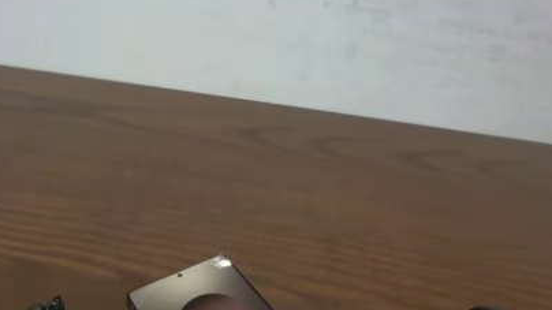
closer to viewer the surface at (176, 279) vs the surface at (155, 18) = the surface at (176, 279)
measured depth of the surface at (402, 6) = 551mm
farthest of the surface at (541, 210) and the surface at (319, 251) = the surface at (541, 210)
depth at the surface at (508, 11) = 551mm
